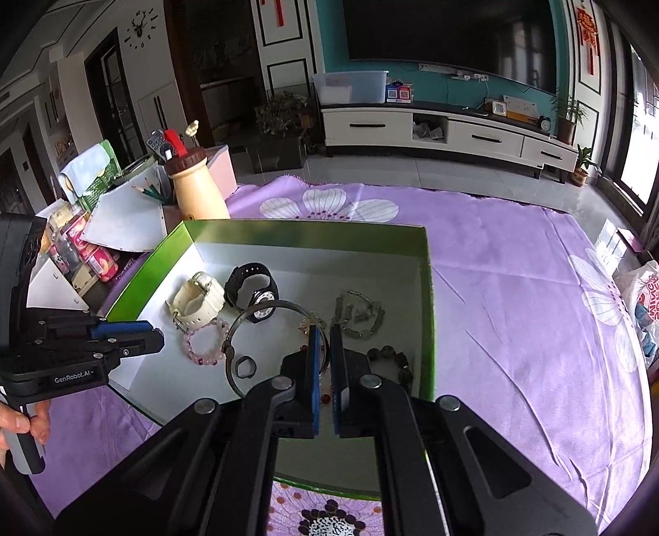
What's the distance to the spot at (409, 275) from the camera position in meters? Answer: 0.25
What's the distance to the spot at (396, 114) from the camera position in meters? Answer: 1.37
What's the distance to the spot at (240, 58) from the camera position in meters? Answer: 2.54
What's the distance to the spot at (294, 153) from the camera position in meters? Answer: 1.58
What's the distance to the spot at (401, 245) from the camera position in meters? Answer: 0.23
What's the distance to the spot at (473, 175) from the camera position in meters? Answer: 1.38
Can you measure the spot at (473, 175) to the spot at (409, 275) in meters? Answer: 1.56
Measure how far the spot at (240, 58) and the spot at (294, 153) are from each other. (in meters) Answer: 2.63
